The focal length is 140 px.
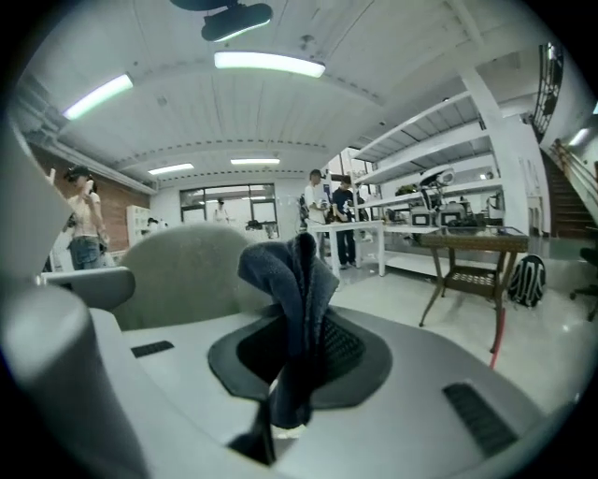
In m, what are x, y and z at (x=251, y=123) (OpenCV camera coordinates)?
(-1.014, -2.213, 2.278)

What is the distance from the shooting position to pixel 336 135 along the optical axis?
2.968 metres

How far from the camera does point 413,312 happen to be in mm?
927

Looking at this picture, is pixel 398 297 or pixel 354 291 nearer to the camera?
pixel 398 297

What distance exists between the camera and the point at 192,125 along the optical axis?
1844 mm

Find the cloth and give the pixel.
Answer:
(294, 282)

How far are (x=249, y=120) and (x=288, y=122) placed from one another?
2.488 feet

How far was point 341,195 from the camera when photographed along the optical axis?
2268 millimetres

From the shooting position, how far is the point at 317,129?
271.8 cm

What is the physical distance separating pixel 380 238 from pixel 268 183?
4.167 m

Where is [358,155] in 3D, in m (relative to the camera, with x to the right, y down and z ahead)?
(0.910, -1.310, 2.052)

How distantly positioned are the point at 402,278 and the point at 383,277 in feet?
0.811

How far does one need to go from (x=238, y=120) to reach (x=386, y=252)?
3.689 meters

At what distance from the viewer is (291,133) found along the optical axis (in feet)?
9.169

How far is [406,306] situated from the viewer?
3.371 ft

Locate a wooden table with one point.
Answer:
(467, 248)

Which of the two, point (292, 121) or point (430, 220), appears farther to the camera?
point (292, 121)

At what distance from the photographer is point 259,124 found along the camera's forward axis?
234.9cm

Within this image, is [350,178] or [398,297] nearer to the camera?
[398,297]
